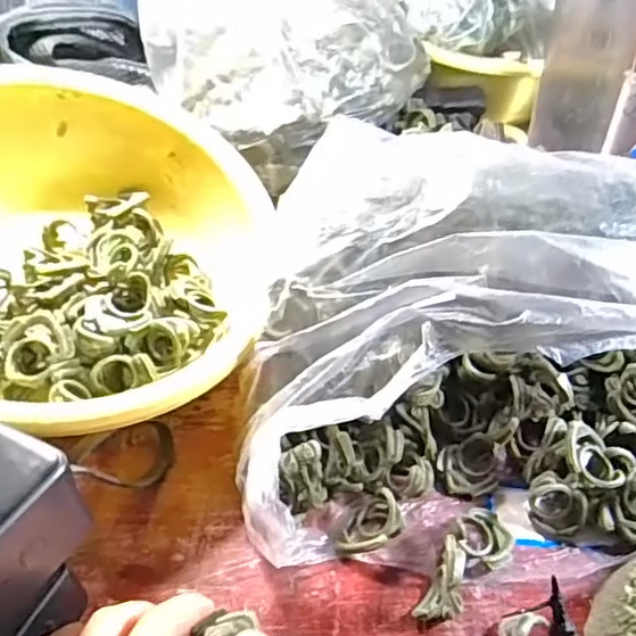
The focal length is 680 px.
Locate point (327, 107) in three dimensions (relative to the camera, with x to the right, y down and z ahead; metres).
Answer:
(0.009, -0.139, 0.485)

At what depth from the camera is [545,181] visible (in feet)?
1.147

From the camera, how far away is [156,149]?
456 millimetres

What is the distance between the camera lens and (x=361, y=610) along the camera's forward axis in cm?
31.3

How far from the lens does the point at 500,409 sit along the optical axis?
37.8 cm

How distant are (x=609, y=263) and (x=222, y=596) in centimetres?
25.0

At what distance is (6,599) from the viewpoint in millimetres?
252

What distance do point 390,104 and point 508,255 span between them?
0.212 meters

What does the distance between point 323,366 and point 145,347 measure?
0.384ft

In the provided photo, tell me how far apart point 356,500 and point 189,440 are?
0.101 m

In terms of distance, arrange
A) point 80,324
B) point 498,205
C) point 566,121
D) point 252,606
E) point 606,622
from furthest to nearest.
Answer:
point 566,121
point 80,324
point 498,205
point 252,606
point 606,622

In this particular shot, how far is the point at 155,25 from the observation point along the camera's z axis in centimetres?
50.3

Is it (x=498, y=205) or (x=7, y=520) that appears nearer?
(x=7, y=520)

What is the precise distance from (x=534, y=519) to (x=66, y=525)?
22.7 cm

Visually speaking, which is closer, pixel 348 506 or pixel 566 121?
pixel 348 506

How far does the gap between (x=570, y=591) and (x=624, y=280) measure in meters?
0.160

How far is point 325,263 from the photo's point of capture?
14.02 inches

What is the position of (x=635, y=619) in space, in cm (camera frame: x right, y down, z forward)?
(13.9, 13.1, 26.7)

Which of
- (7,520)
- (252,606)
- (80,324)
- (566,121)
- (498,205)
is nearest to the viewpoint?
(7,520)

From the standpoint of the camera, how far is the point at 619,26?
0.502 meters

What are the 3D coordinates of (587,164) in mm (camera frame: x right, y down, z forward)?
(148, -83, 370)

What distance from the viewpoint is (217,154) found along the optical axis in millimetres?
433

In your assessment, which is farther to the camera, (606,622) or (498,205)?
(498,205)
